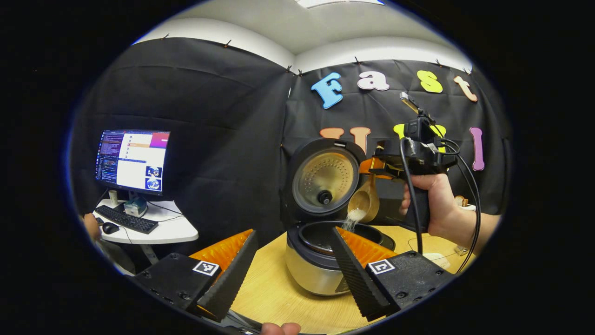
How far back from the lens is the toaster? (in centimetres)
The camera can't see the toaster from here.
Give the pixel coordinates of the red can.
I can't see the red can here.
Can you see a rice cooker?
Yes.
